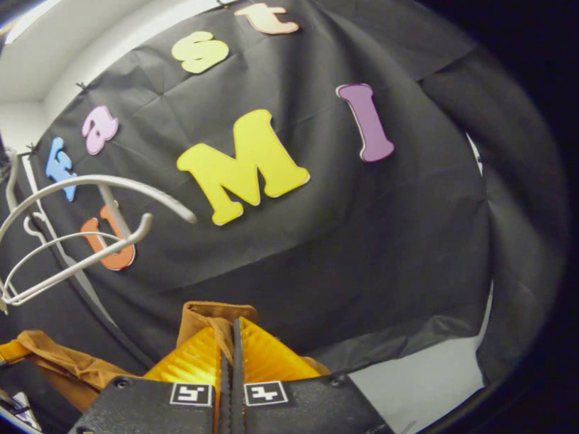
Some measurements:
Distance from camera to pixel [146, 112]: does it exceed 10 inches? Answer: Yes
How far away does pixel [343, 305] sit from the point where this was shot? No need to be exact. Answer: Along the camera's viewing axis, pixel [343, 305] is 32 inches out.
How far is pixel [146, 112] away from pixel [314, 97]? No need to be exact. Answer: Pixel [146, 112] and pixel [314, 97] sit about 25 inches from each other.
Between pixel [343, 305] and pixel [198, 182], how far is it? No need to be exact. Answer: The straight-line distance between pixel [198, 182] and pixel [343, 305] is 29 inches.
Checking: how far is pixel [99, 93] from my camera right now? No need to be exact. Answer: Relative to the camera, pixel [99, 93] sits at a depth of 25 inches.
